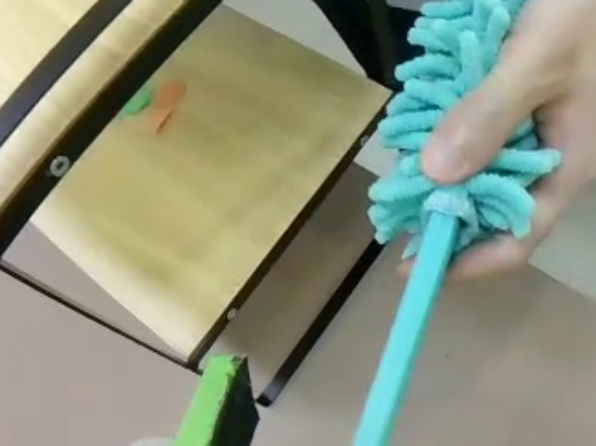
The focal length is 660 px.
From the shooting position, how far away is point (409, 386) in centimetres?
48.1

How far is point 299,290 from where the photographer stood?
0.529 meters

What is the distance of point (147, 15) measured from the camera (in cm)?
21.5

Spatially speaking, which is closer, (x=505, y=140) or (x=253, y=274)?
(x=505, y=140)

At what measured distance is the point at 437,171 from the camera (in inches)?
8.10

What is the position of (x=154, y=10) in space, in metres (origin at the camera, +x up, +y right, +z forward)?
(0.071, -0.050, 0.215)

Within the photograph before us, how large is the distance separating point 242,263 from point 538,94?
20.9 cm

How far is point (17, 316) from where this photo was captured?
22.81 inches

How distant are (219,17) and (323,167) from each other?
0.479ft

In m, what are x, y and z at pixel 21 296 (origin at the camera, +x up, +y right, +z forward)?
(-0.072, -0.261, 0.587)

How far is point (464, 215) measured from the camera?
215 mm

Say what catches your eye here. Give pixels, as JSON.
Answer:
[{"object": "straight teal plastic handle", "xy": [395, 380]}]

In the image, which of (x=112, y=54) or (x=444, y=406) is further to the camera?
(x=444, y=406)

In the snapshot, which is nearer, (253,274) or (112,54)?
(112,54)

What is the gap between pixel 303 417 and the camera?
0.491 m

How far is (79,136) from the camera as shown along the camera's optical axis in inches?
8.29

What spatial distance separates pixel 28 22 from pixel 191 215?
0.591 feet

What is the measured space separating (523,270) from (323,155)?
207 mm
